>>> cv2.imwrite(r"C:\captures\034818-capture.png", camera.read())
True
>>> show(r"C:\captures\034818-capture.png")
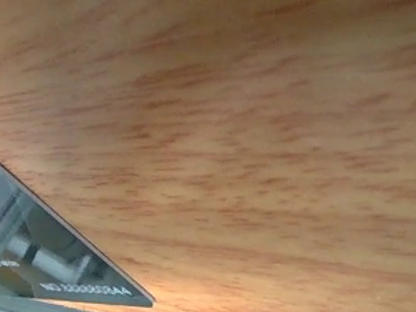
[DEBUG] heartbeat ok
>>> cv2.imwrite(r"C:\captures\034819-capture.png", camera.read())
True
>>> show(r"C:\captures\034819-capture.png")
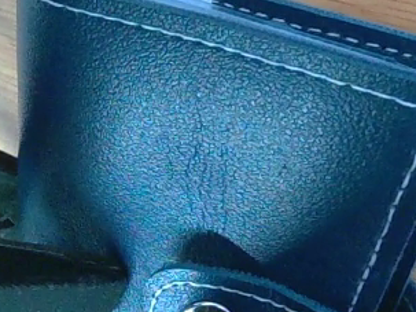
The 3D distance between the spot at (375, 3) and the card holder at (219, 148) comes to 3.2 cm.
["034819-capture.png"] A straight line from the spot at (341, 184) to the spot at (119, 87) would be 3.7 cm long.
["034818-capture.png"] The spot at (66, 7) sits 4.4 cm from the camera.
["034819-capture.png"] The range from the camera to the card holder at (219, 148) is 8.2 cm.
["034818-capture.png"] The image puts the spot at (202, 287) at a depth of 7.9 cm.
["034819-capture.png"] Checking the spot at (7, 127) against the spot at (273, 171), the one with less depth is the spot at (273, 171).
